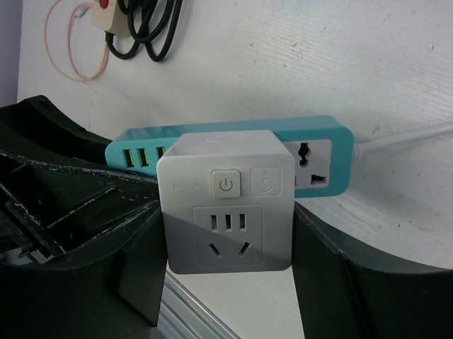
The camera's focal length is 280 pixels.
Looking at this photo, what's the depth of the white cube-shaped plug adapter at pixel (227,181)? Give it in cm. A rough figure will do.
12 centimeters
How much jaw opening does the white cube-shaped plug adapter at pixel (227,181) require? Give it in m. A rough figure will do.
0.06 meters
